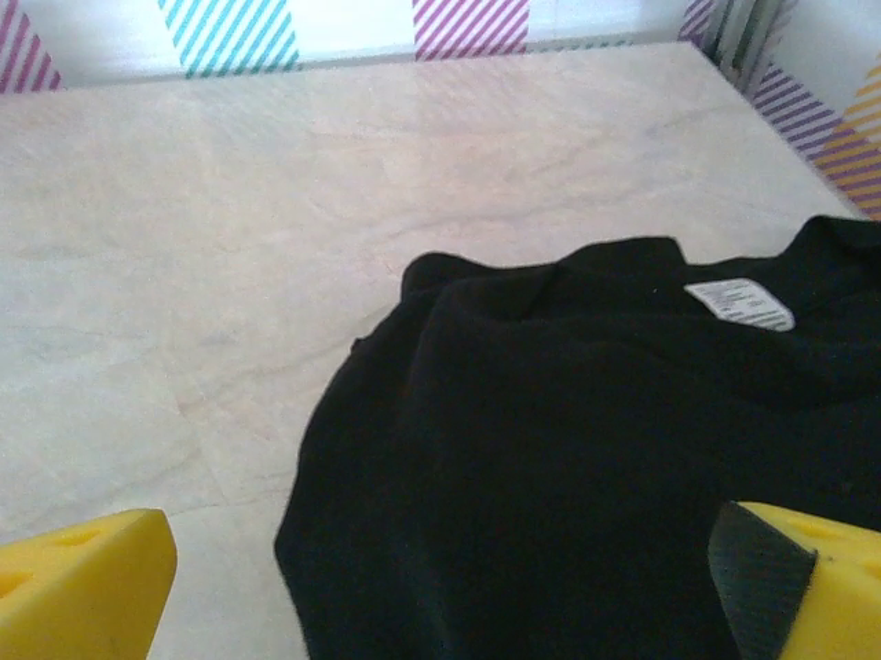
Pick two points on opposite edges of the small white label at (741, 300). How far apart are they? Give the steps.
Physical size ≈ 3.7 cm
Endpoints: (685, 289), (790, 310)
Size in the image = √((790 − 685)² + (310 − 289)²) = 107 px
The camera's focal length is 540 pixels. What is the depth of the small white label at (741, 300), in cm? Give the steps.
Distance from the camera = focal length × physical size / size in the image = 540 × 3.7 / 107 = 18.7 cm
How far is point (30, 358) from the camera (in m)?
0.230
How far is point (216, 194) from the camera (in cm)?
30.0
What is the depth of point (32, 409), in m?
0.214
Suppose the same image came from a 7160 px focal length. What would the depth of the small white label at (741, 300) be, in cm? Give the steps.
Distance from the camera = focal length × physical size / size in the image = 7160 × 3.7 / 107 = 247.6 cm
